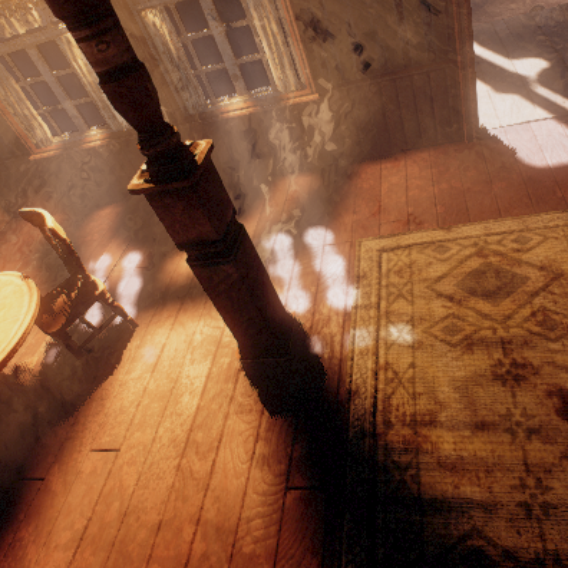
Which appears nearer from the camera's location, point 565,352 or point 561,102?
point 565,352

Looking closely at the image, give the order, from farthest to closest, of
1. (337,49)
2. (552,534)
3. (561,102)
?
(561,102) > (337,49) > (552,534)

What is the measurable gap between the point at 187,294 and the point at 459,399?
8.04 ft

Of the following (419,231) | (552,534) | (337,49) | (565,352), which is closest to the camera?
(552,534)

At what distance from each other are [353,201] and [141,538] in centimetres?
303

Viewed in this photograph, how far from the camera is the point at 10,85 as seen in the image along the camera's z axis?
4848mm

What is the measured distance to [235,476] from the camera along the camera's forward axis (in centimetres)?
293

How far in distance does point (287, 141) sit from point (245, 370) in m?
2.57

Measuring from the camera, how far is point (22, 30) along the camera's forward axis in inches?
170

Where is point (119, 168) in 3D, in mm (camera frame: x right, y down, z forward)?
(-1957, -1411, 5481)

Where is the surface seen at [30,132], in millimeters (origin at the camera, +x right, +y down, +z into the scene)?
(-2916, -1775, 5286)

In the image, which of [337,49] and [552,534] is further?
[337,49]

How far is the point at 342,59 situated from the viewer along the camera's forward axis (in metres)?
4.04

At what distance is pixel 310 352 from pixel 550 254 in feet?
6.02

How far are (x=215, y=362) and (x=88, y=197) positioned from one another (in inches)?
139

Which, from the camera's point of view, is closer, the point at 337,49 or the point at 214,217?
the point at 214,217

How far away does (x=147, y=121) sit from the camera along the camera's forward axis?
6.83 ft

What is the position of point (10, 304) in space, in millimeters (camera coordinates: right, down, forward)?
(-1957, 121, 3483)

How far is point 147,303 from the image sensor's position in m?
4.29

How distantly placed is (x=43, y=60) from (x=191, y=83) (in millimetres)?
1598

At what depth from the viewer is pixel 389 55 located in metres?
3.93

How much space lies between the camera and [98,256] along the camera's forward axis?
5111mm

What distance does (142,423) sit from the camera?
3.41m
